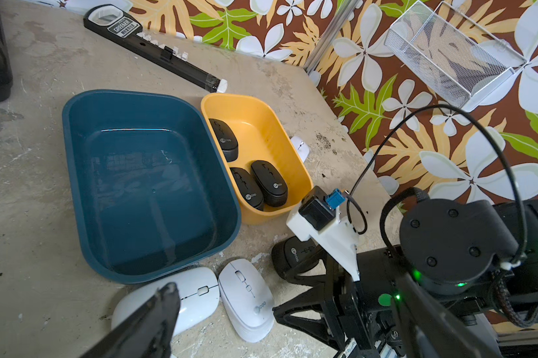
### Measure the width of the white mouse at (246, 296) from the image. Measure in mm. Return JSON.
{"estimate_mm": 60}

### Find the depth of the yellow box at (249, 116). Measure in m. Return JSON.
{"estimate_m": 0.500}

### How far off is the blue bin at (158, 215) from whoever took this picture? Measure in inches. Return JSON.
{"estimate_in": 12.2}

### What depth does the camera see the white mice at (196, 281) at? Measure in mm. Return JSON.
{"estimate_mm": 272}

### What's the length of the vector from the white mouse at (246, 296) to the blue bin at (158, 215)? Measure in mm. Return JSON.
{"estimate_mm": 160}

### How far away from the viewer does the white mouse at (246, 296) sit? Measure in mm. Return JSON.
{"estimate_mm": 289}

